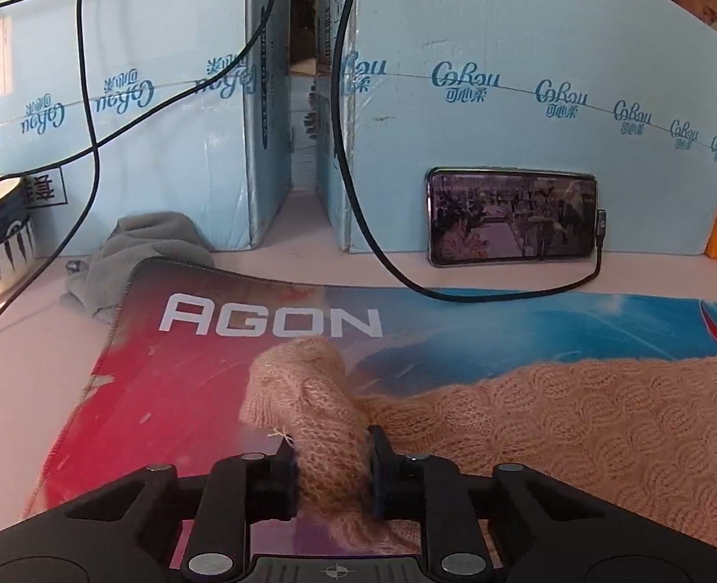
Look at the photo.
Input: Need depth of the pink knit sweater seen at 568,427 from the camera.
Output: 16.8 cm.
Input: What depth would a depth sensor at the camera report for the spot at pixel 258,297?
Output: 25.9 cm.
Input: Estimate the camera's range to the printed desk mat seen at 199,375.
Output: 20.0 cm.
Input: Work out how far the spot at pixel 124,56 is from the camera's viewpoint.
Output: 24.9 cm.
Input: The spot at pixel 658,160 vs the spot at pixel 620,309, which is nearer the lens?
Output: The spot at pixel 620,309.
Input: Find the distance between the pink knit sweater seen at 568,427 and the spot at pixel 258,297.
Output: 18.8 cm.
